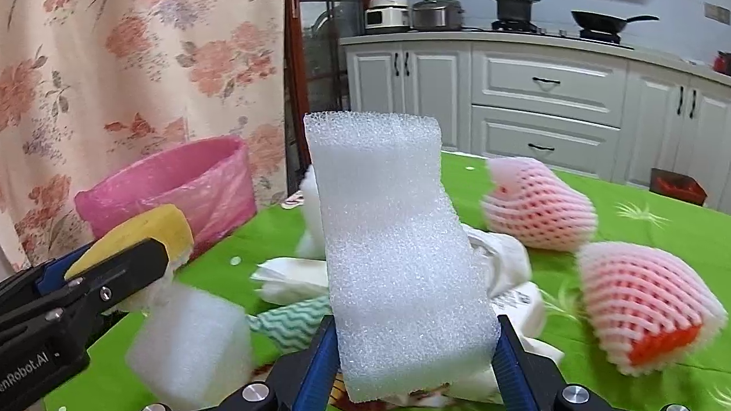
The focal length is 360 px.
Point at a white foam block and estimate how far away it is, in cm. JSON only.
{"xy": [417, 324], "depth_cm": 10.8}
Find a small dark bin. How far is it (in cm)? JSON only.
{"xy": [681, 187], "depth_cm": 121.1}
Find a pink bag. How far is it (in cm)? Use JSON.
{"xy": [203, 177], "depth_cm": 31.6}
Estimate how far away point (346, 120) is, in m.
0.124
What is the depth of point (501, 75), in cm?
152.9
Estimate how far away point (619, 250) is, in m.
0.220
